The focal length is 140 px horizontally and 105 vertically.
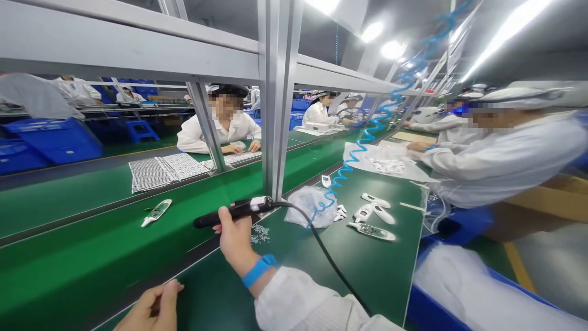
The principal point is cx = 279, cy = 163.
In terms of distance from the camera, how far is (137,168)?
67.4 centimetres

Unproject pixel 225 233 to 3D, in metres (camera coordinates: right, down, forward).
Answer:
(-0.100, 0.173, 0.264)

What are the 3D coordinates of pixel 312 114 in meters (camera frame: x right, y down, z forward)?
(0.382, -0.766, 1.656)

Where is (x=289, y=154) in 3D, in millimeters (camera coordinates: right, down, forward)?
(64, -85, 925)

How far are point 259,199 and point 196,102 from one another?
0.448 meters

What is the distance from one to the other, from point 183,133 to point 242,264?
0.880 meters

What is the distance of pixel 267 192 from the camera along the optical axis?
0.388m

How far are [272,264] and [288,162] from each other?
604 millimetres

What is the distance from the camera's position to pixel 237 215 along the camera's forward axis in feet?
0.999

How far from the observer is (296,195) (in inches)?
18.53

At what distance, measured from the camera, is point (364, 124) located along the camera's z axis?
1.941 meters

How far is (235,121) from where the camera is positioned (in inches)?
39.38

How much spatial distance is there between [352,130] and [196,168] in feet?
5.707

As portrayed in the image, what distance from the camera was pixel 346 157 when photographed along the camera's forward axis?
86.9cm

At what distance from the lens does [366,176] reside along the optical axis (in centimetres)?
71.1

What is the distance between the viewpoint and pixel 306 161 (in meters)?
0.821
